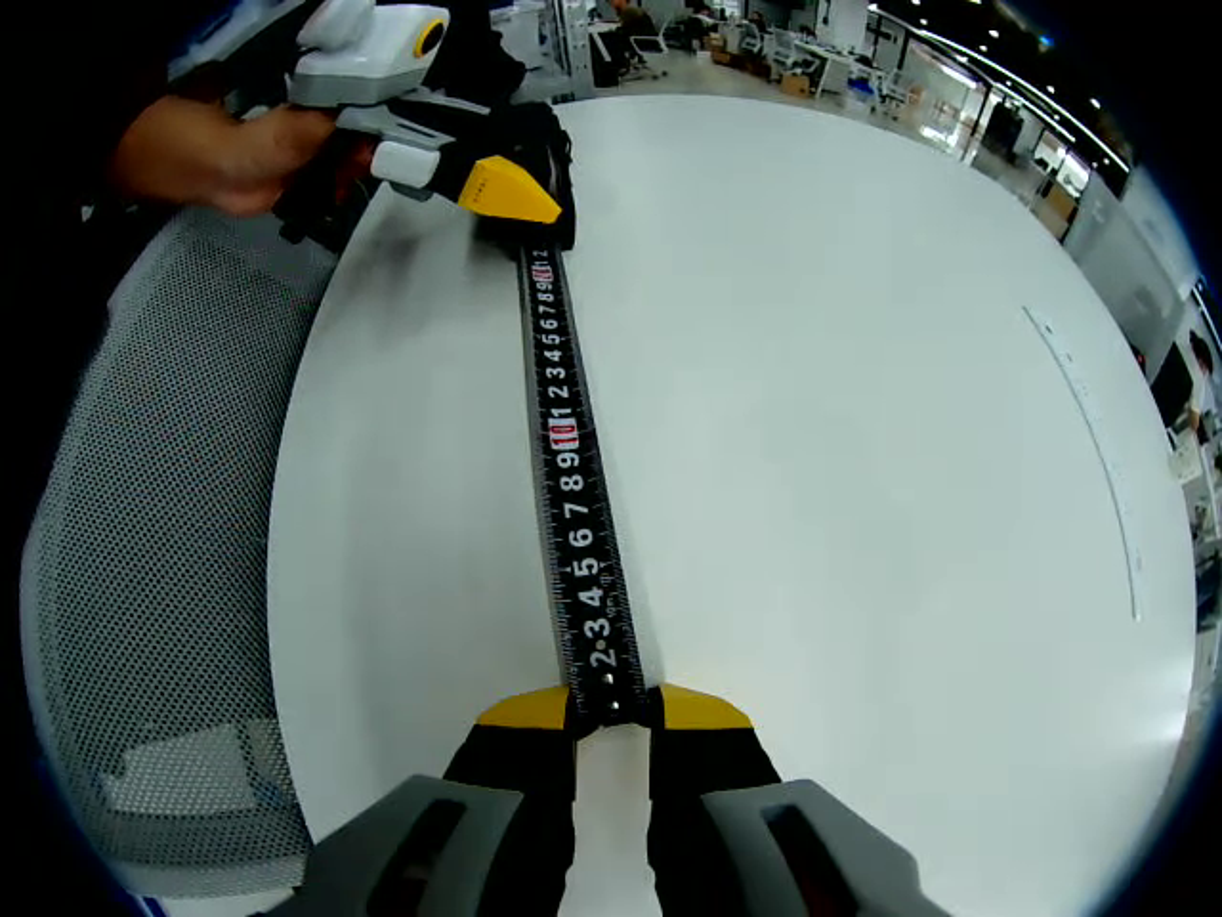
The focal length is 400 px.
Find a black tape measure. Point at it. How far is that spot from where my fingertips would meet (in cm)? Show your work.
Where the fingertips would meet: at (627, 670), depth: about 12.5 cm
Black tape measure: at (592, 612), depth: about 11.3 cm
Forward = object depth - fingertip depth = 11.3 - 12.5 = -1.2 cm
Right of the fingertips: about -1.0 cm
Down from the fingertips: about -2.5 cm
Distance = sqrt(forward^2 + right^2 + down^2) = sqrt((-1.2)^2 + (-1.0)^2 + (-2.5)^2) = 2.9 cm
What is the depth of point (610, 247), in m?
0.201
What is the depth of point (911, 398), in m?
0.160
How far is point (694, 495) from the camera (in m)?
0.149
